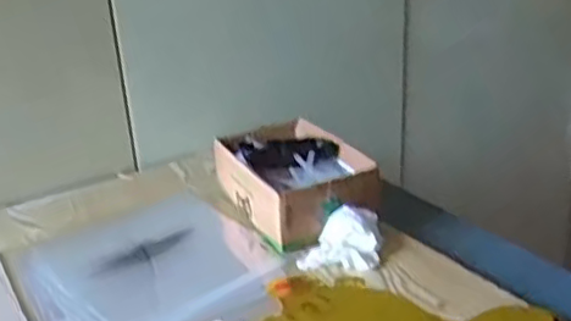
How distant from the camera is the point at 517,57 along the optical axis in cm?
145.2

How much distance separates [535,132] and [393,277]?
94.1 cm

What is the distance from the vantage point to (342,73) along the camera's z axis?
122.4 cm

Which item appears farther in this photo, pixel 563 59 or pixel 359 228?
pixel 563 59

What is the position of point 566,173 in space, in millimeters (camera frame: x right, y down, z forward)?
(616, 29, 1539)

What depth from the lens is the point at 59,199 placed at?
893mm

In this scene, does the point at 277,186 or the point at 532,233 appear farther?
the point at 532,233

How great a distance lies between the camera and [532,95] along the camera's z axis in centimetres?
147.5

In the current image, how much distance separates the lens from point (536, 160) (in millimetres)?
1526

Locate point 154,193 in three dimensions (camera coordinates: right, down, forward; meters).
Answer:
(-0.169, 0.043, 0.912)

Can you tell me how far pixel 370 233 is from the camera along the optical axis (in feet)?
2.399

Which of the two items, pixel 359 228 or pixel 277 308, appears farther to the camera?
pixel 359 228

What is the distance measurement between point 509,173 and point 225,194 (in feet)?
3.030

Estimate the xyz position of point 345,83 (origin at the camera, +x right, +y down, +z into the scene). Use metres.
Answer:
(0.104, -0.133, 1.225)

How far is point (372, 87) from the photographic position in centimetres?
121.9

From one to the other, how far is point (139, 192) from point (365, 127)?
1.569ft

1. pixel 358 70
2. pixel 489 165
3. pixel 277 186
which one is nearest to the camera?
pixel 277 186

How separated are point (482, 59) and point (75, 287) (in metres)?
1.056

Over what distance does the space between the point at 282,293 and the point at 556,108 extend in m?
1.014

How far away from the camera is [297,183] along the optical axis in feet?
2.617

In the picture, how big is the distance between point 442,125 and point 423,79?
11.3 cm

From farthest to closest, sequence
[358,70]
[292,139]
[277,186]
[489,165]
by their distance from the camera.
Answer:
[489,165]
[358,70]
[292,139]
[277,186]

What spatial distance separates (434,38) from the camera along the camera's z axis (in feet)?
4.975
